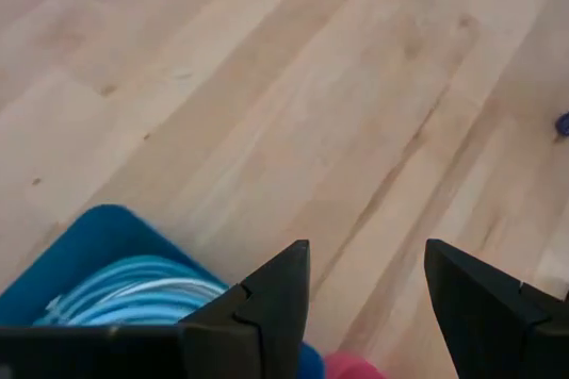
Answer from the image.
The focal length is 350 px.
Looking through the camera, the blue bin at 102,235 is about 9.1 inches away.
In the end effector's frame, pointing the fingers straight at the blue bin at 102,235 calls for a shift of 6.6 inches left and 2.0 inches down.
